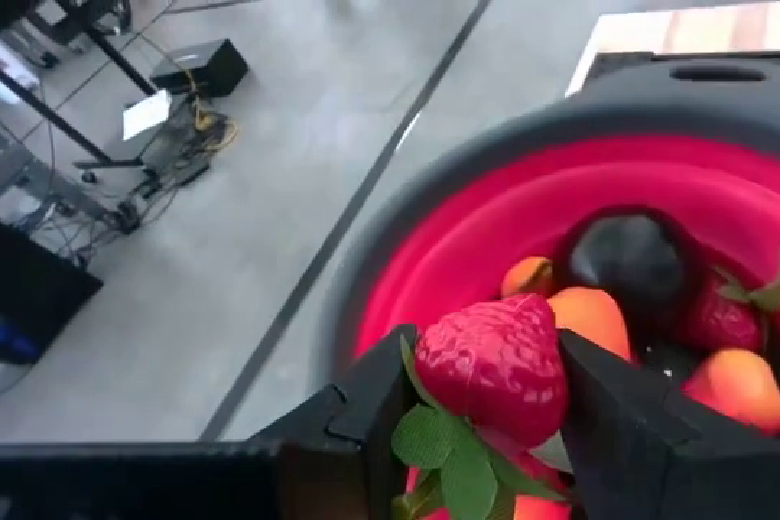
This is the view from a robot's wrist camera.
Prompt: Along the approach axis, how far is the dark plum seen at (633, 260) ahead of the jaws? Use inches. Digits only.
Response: 2.6

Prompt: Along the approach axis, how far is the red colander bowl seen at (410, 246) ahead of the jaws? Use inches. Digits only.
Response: 3.7

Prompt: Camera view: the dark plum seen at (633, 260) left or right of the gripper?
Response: right

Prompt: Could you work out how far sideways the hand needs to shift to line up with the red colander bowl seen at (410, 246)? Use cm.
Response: 2.4 to the left

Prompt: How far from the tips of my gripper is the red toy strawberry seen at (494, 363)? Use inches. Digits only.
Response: 1.0

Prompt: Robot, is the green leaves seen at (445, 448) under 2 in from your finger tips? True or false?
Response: true

